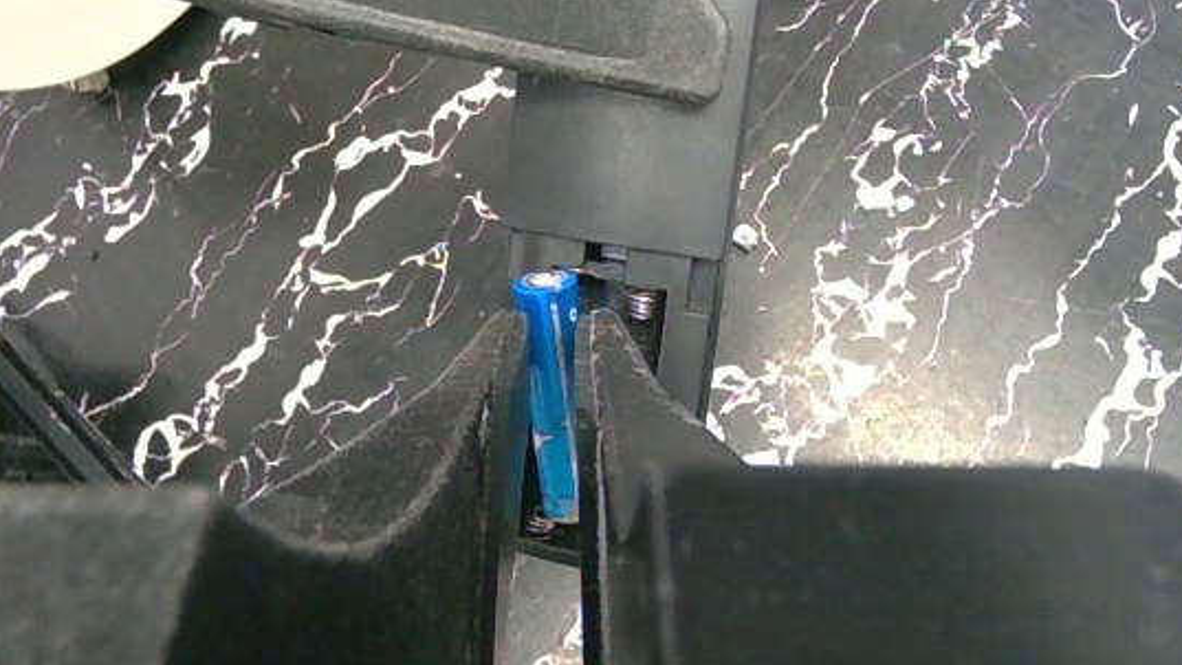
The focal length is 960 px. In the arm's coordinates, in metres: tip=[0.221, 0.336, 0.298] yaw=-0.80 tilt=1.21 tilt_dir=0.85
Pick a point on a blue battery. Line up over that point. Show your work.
Blue battery: pixel (540, 287)
Where the gripper would land: (547, 331)
Gap right in the picture: about 0.001 m
Gap up in the picture: about 0.005 m
Picture right, in the arm's axes = (cos(yaw), sin(yaw)) = (cos(-0.80), sin(-0.80)) = (0.697, -0.717)
Picture up, in the arm's axes = (-sin(yaw), cos(yaw)) = (0.717, 0.697)
Move = gap right * picture right + gap up * picture up = 0.001 * (0.697, -0.717) + 0.005 * (0.717, 0.697) = (0.004, 0.003) m
Goal = tip + move = (0.221, 0.336) + (0.004, 0.003) = (0.225, 0.339) m
Length of the move = sqrt(0.004^2 + 0.003^2) = 0.005 m
Lined up before the move (within 0.02 m)? 0.005 < 0.02, so yes
